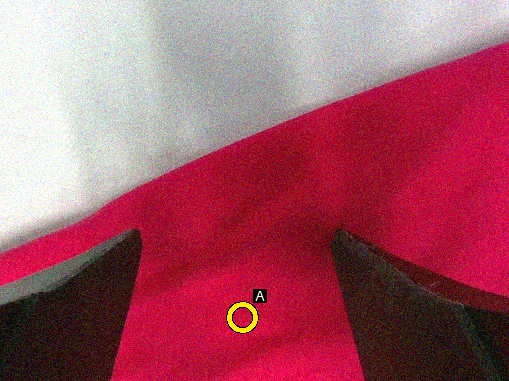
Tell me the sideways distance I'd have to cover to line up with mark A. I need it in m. Right 0.004 m.
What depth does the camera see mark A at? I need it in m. 0.177 m.
